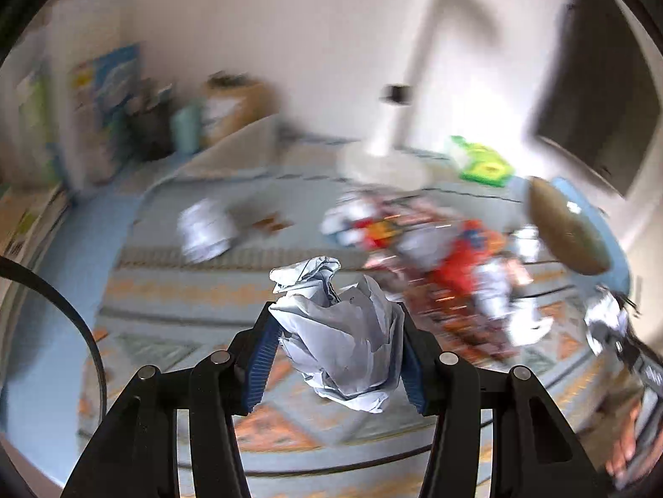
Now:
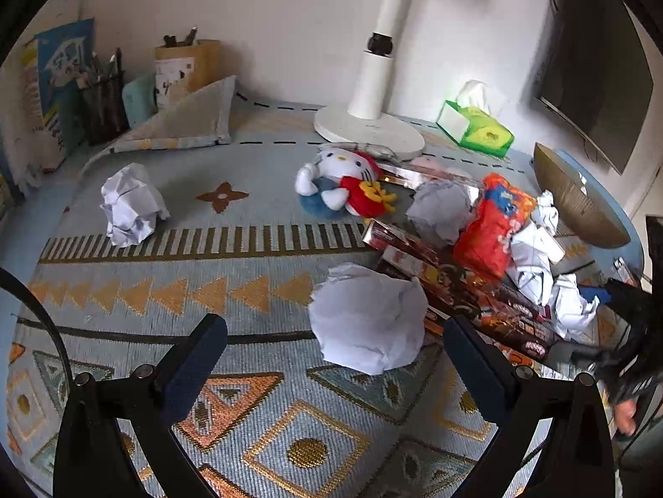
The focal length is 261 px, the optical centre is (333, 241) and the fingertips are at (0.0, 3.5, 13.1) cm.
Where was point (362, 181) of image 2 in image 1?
[374, 223]
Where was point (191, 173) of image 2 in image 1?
[243, 202]
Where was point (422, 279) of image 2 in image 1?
[408, 293]
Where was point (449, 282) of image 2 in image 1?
[428, 295]
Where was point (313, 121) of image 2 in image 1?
[341, 157]
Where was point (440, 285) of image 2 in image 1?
[418, 298]
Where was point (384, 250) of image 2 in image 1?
[387, 272]
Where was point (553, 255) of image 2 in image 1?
[519, 281]
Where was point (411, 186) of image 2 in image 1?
[410, 224]
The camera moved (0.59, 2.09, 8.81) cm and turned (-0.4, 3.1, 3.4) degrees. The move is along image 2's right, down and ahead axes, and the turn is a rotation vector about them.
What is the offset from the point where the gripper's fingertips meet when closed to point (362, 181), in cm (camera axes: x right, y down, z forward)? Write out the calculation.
Match in image 1: (374, 223)
Lens distortion: small
Corrected for the turn = (374, 223) rotated by (0.4, -3.1, -3.4) degrees = (358, 219)
Disparity in y = 219 − 181 = 38 px
Pixels from centre = 219 − 241 = -22 px
Depth = (focal length × move down − pixels from centre × move ahead) / disparity = (261 × 2.09 − (-22) × 8.81) / 38 = (545.49 − (-193.82)) / 38 = 739.31 / 38 = 19.5 cm
Right of the camera = (x − centre x) × depth / focal length = (362 − 333) × 19.5 / 261 = 2.2 cm
Down from the camera = (y − centre y) × depth / focal length = (181 − 241) × 19.5 / 261 = -4.5 cm
Offset = (right, down, depth) − fingertips = (2.2, -4.5, 19.5) − (0.0, 3.5, 13.1) = (2.2, -8.0, 6.4) cm
If I closed now, would that point be between the fingertips? no
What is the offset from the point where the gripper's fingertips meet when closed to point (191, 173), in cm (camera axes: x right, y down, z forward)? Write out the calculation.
Match in image 1: (243, 202)
Lens distortion: too large to triangulate
Estimated depth ≈ 21.5 cm
Right of the camera ≈ -13.4 cm
Down from the camera ≈ -6.4 cm
Offset = (right, down, depth) − fingertips = (-13.4, -6.4, 21.5) − (0.0, 3.5, 13.1) = (-13.4, -9.9, 8.4) cm
If I closed now, would that point be between the fingertips? no
